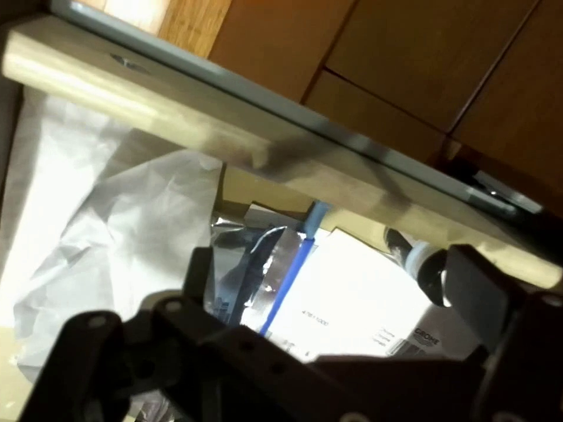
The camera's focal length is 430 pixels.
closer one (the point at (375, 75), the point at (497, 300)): The point at (497, 300).
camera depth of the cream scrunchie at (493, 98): Not in frame.
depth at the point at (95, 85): 0.12 m.
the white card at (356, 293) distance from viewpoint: 0.27 m.
